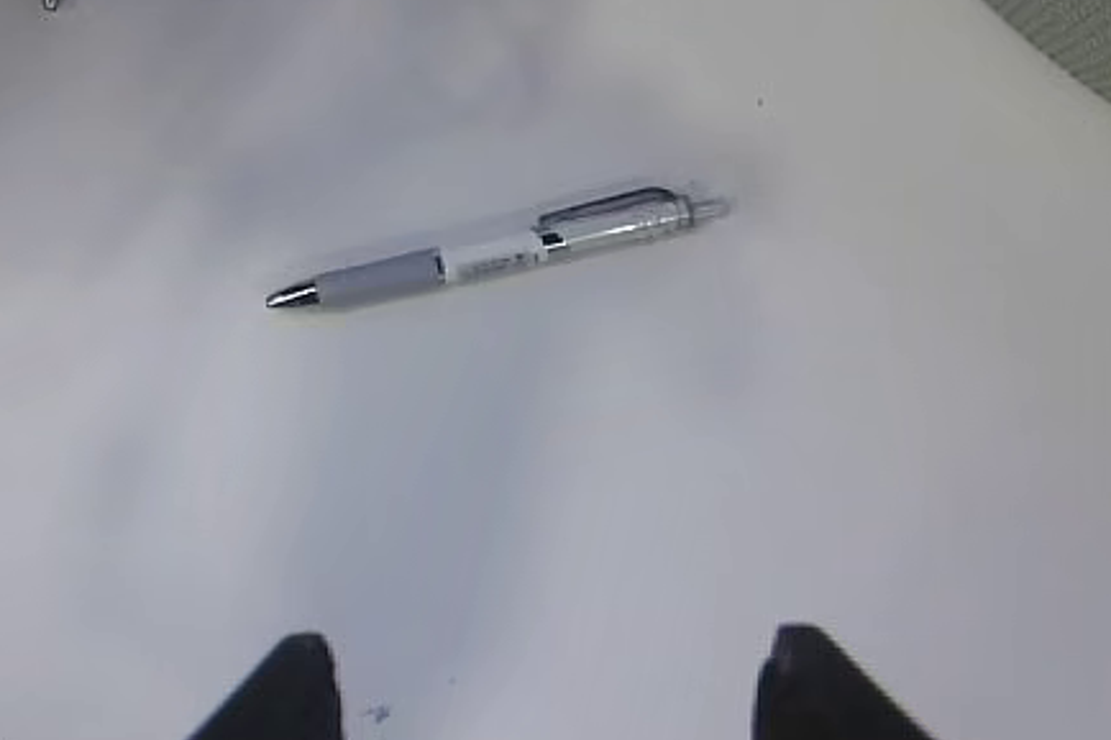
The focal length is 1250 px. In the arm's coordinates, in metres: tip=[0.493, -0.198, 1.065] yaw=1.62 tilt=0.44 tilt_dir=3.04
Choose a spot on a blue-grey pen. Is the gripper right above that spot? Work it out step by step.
Blue-grey pen: pixel (638, 218)
Going straight down, the gripper lands at: (465, 494)
Offset right in the image: about 0.056 m
Offset up in the image: about 0.087 m
Image right, in the arm's axes = (cos(yaw), sin(yaw)) = (cos(1.62), sin(1.62)) = (-0.049, 0.999)
Image up, in the arm's axes = (-sin(yaw), cos(yaw)) = (-0.999, -0.049)
Move = offset right * image right + offset up * image up = 0.056 * (-0.049, 0.999) + 0.087 * (-0.999, -0.049) = (-0.090, 0.052) m
Target = tip + move = (0.493, -0.198) + (-0.090, 0.052) = (0.403, -0.146) m
Distance to move = sqrt((-0.090)^2 + 0.052^2) = 0.104 m
Lined up (within 0.02 m)? 0.104 >= 0.02, so no
